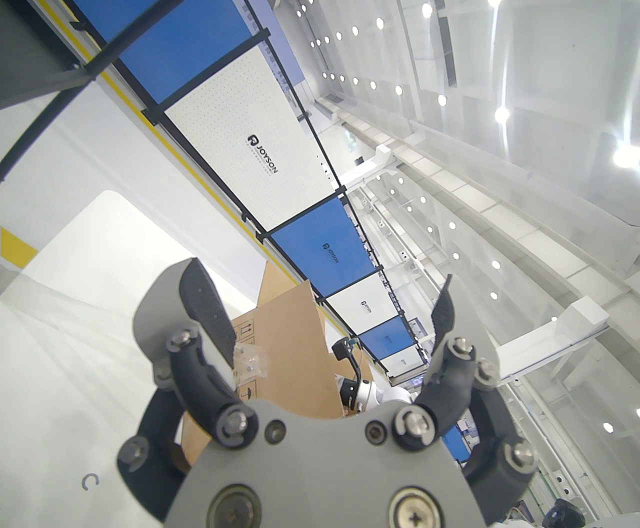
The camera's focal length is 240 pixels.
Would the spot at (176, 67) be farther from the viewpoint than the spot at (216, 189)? no
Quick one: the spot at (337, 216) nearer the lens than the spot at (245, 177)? no
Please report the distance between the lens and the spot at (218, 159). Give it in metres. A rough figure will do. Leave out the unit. 2.2
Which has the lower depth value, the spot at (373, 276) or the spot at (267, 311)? spot at (267, 311)
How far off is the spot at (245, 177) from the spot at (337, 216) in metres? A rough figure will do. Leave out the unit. 1.1
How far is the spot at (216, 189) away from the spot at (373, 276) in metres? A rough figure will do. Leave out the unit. 2.5
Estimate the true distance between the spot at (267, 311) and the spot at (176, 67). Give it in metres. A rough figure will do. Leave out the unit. 2.3
